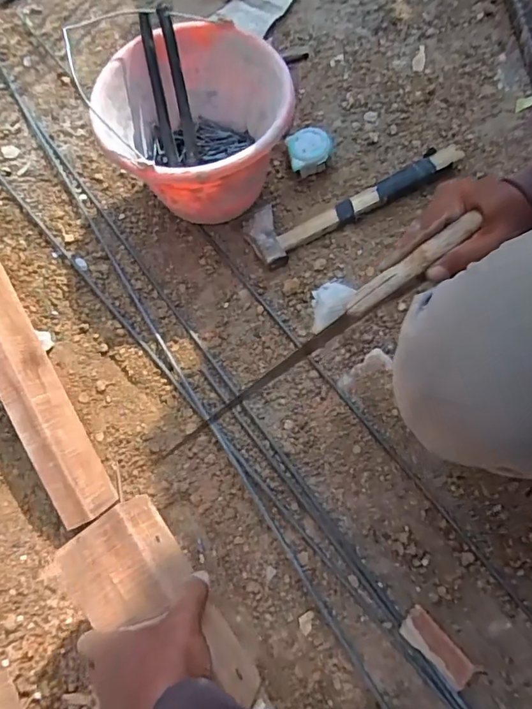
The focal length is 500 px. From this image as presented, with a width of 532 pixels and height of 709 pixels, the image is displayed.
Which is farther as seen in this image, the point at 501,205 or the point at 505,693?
the point at 505,693

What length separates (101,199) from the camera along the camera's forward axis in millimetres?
754

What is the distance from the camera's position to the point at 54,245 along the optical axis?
73.9cm

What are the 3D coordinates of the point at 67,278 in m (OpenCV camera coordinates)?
(-0.288, -0.111, 0.719)

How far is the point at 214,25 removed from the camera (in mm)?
620

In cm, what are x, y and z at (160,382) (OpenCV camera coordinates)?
(-14.0, 3.7, 65.7)

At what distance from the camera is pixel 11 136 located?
0.80m

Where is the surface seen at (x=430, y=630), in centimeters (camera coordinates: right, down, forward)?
(17.8, 29.9, 53.5)

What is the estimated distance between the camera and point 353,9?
851mm

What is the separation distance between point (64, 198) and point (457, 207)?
23.42 inches

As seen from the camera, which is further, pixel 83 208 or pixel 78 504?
pixel 83 208

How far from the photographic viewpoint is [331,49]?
0.83 meters

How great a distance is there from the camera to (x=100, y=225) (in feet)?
2.43

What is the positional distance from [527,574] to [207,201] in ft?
1.92

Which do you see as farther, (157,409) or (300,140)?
(300,140)

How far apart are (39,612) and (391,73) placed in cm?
91.3

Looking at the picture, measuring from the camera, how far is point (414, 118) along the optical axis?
0.76 meters

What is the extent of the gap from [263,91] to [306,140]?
88mm

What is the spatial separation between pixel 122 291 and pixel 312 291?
0.27m

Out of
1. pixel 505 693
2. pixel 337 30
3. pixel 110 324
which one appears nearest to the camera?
pixel 505 693

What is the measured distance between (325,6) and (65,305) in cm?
68.1

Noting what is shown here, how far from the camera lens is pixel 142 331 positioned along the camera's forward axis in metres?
0.68

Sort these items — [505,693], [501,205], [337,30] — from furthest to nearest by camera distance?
[337,30] > [505,693] > [501,205]
